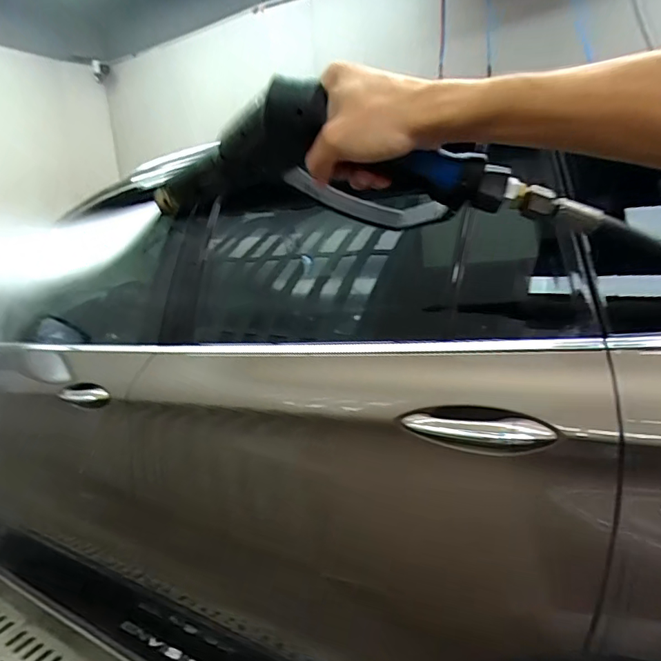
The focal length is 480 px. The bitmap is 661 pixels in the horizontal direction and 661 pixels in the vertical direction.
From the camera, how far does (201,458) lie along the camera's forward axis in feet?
5.241

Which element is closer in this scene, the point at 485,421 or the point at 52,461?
the point at 485,421

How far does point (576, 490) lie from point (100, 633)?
5.330 feet

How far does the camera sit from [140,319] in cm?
200.0

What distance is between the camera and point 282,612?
49.69 inches

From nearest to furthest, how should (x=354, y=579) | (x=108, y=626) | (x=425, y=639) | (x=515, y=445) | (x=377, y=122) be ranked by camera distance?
1. (x=377, y=122)
2. (x=515, y=445)
3. (x=425, y=639)
4. (x=354, y=579)
5. (x=108, y=626)

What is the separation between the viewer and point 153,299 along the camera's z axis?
78.06 inches

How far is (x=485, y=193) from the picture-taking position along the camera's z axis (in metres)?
0.369

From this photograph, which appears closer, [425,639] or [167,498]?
[425,639]

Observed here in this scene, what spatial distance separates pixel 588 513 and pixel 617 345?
249 millimetres

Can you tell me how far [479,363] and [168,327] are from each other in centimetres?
102.5

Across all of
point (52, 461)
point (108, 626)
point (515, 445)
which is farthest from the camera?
point (52, 461)

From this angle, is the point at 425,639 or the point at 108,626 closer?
the point at 425,639

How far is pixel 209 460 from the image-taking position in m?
1.590

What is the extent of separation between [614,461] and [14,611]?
2.449 m

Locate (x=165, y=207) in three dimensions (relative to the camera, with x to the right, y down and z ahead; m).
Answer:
(-0.191, -0.143, 0.554)

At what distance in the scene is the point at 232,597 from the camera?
141.3cm

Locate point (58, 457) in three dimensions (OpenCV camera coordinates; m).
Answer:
(-1.070, 0.501, 1.883)

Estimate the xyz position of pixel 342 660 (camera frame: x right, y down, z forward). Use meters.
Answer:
(0.030, 0.829, 1.201)

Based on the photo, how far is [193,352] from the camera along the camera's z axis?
1168 mm

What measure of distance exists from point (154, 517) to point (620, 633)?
1.449 metres

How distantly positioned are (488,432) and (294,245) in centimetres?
124.6

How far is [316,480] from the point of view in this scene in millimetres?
1434
